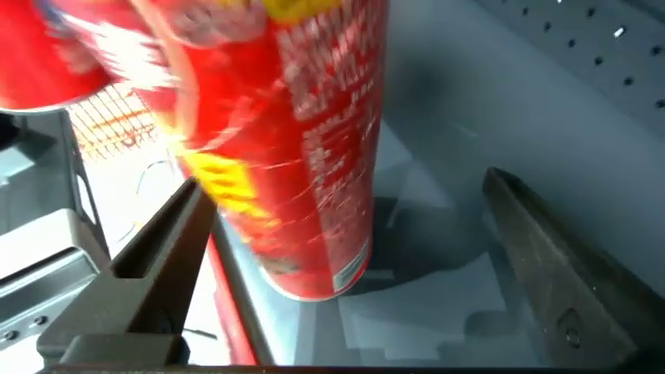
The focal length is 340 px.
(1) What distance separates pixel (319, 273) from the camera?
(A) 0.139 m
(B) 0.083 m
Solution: (A) 0.139 m
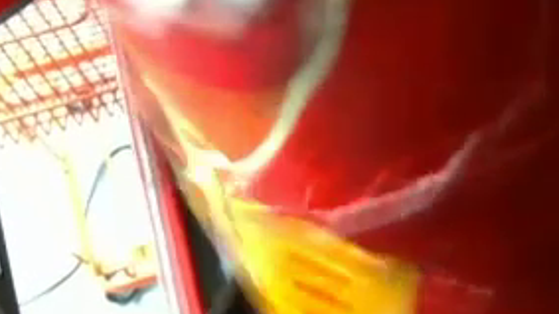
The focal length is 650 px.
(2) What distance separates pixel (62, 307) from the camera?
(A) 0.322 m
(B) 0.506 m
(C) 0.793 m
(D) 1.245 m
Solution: (D) 1.245 m
